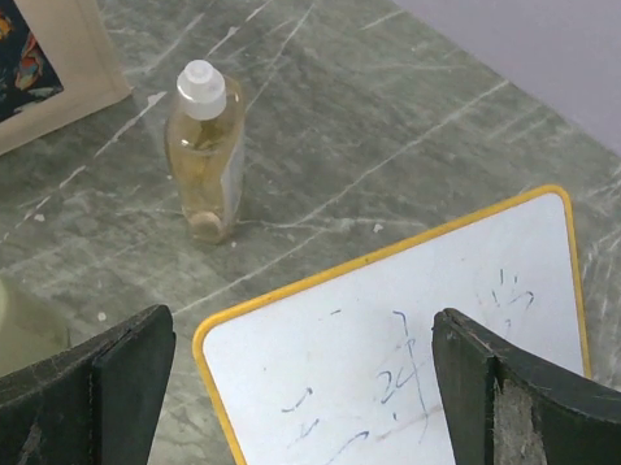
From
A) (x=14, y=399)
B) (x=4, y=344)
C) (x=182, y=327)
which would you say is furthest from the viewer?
(x=182, y=327)

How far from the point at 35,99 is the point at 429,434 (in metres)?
0.454

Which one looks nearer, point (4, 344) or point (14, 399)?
point (14, 399)

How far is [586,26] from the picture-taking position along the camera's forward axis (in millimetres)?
492

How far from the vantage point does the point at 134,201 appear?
48.8 cm

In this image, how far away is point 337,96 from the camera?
1.831 ft

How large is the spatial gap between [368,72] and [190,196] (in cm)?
28.4

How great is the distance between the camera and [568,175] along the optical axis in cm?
55.4

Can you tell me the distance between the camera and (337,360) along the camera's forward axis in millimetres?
346

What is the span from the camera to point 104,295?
452 millimetres

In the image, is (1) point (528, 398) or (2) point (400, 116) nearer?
(1) point (528, 398)

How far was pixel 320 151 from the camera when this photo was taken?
0.531 metres

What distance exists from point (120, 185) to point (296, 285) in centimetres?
25.1

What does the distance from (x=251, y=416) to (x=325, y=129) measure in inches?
12.41

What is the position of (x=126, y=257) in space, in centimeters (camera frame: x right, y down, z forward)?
(-16.7, 2.3, 46.7)

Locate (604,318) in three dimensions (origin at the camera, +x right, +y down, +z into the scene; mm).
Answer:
(294, 86, 496)

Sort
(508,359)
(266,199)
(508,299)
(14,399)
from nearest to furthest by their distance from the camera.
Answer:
(14,399) → (508,359) → (508,299) → (266,199)

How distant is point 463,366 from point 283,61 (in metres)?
0.505

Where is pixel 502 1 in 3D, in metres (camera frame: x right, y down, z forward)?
(0.199, -0.239, 0.533)

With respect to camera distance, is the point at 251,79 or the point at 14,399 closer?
the point at 14,399

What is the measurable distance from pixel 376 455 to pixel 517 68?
44.9 centimetres

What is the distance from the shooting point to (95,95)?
1.695 ft

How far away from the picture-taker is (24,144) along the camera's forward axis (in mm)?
496
